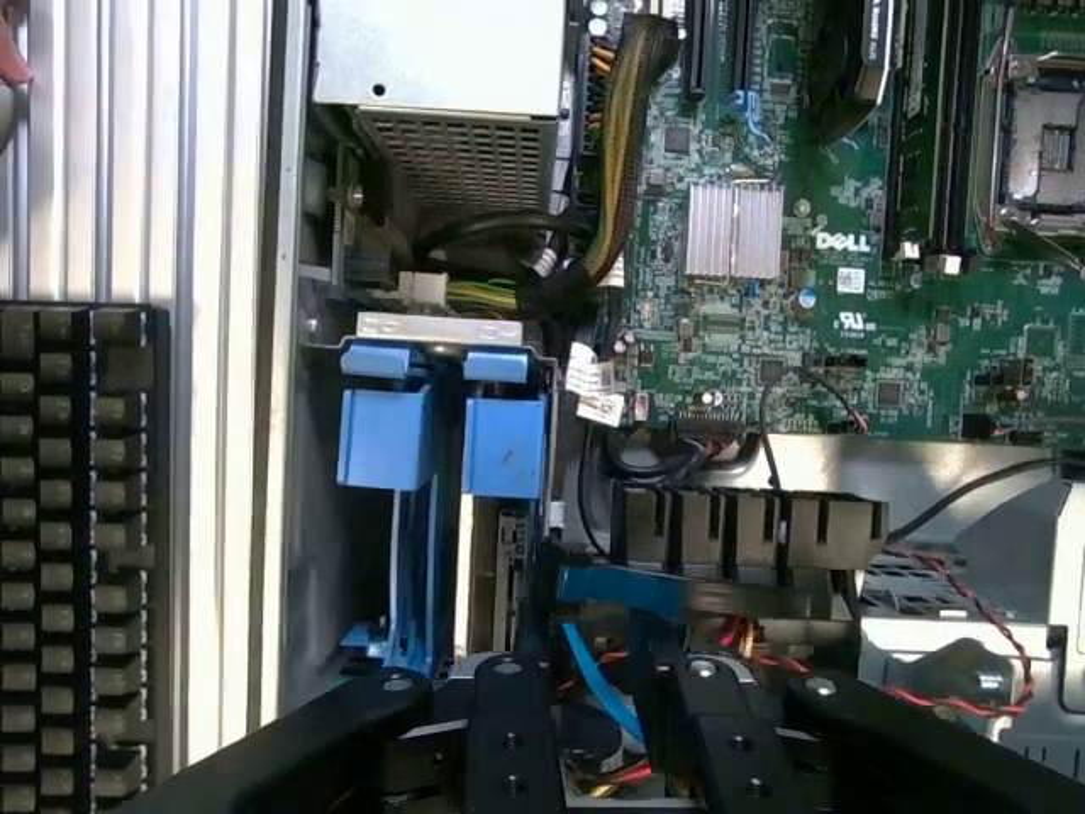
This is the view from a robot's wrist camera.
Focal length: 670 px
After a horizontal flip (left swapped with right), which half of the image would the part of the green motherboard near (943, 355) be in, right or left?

left

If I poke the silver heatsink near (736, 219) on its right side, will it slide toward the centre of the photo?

yes

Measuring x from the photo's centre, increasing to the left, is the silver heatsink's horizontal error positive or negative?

negative

